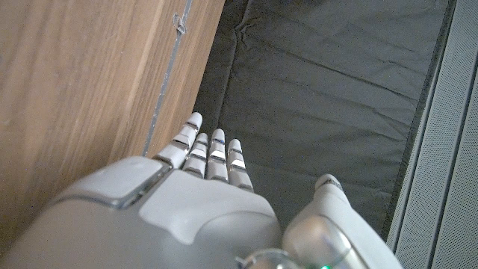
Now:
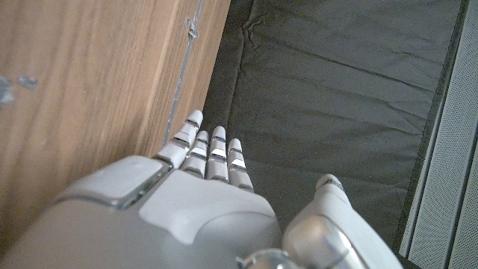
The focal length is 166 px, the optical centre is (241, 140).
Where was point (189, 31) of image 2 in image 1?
[177, 27]
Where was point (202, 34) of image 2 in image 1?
[193, 32]
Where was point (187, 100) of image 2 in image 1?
[175, 96]
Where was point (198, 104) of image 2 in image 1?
[188, 101]
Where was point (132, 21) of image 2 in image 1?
[112, 9]
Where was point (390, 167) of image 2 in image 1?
[376, 171]
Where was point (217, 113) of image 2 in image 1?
[208, 112]
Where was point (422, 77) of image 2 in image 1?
[407, 85]
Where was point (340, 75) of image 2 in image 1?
[329, 80]
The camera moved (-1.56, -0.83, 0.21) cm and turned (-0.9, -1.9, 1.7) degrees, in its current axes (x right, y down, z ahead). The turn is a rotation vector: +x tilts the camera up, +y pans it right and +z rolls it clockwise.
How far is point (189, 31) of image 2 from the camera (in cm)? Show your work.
Same point in image 1: (177, 27)
Lens distortion: small, but non-square pixels can throw off triangulation
Depth ≈ 27.3 cm
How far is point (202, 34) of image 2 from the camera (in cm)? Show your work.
Same point in image 1: (193, 32)
Lens distortion: small, but non-square pixels can throw off triangulation
Depth ≈ 34.8 cm
